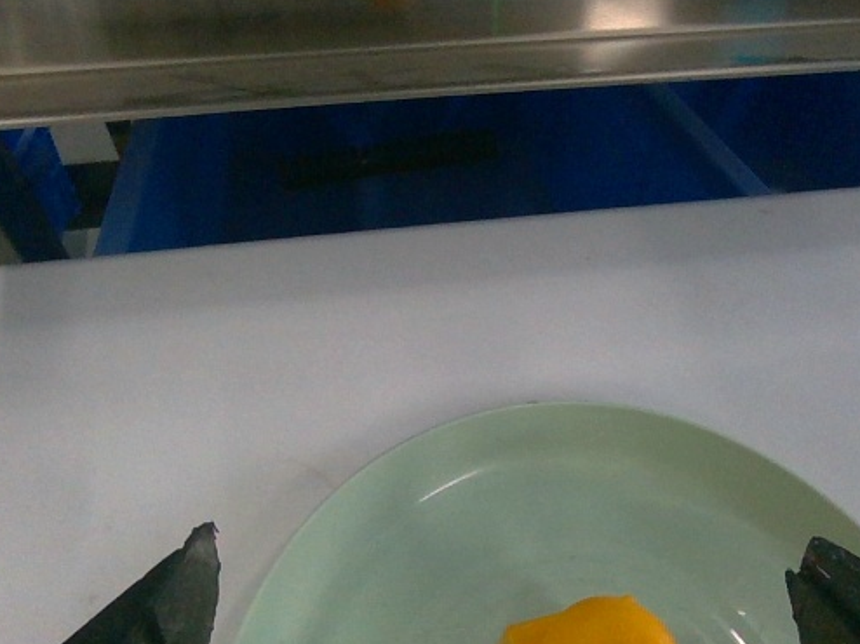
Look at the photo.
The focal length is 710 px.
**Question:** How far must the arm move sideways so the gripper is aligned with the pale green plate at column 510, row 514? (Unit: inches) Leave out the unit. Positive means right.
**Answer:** +0.5

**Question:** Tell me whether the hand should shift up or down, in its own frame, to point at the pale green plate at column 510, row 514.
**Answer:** down

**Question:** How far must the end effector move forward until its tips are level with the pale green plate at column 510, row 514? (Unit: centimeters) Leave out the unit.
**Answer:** 8.8

